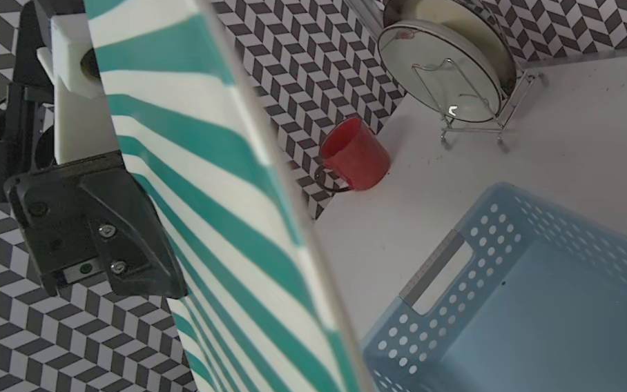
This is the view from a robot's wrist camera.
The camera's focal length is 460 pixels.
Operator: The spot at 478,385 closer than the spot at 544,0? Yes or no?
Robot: yes
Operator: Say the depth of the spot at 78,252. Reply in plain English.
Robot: 27.2 cm, roughly.
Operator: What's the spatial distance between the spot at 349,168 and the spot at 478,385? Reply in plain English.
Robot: It's about 35.9 cm.
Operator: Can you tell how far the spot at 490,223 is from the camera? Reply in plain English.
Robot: About 42.6 cm.
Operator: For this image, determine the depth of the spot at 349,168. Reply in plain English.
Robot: Approximately 68.5 cm.
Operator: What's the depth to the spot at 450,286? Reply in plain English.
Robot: Its depth is about 44.3 cm.
